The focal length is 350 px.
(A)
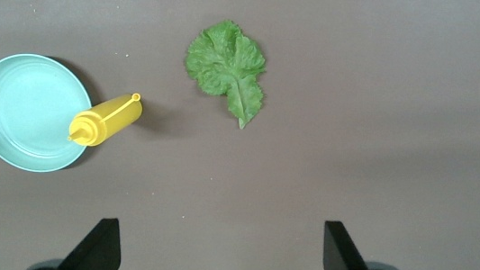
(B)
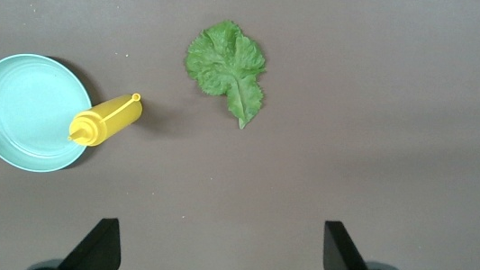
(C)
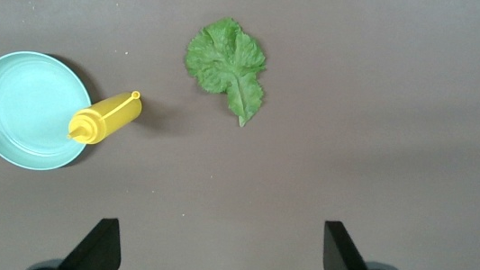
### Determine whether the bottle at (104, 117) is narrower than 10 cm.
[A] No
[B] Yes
B

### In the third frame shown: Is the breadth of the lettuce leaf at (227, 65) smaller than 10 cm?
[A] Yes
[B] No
B

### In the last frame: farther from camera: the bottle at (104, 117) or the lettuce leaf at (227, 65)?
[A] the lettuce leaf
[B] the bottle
A

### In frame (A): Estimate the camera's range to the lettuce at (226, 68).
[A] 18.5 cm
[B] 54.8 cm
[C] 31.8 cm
B

